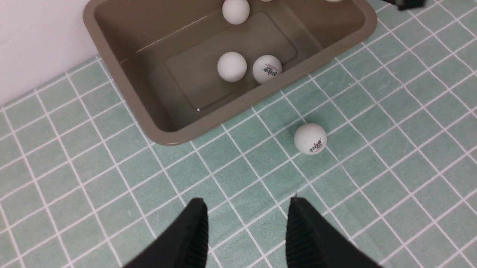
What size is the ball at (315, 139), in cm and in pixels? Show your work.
Physical size ≈ 3.9 cm
Endpoints: (294, 139), (327, 139)
Size in pixels = 327 − 294 = 33 px
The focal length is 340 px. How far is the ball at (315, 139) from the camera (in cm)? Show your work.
Depth = focal length × physical size / size in pixels = 340 × 3.9 / 33 = 40.2 cm
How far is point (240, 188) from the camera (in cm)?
42.2
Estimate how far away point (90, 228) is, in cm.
40.9
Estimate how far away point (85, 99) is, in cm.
47.6
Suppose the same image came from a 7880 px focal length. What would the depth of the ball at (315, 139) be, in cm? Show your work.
Depth = focal length × physical size / size in pixels = 7880 × 3.9 / 33 = 931.3 cm
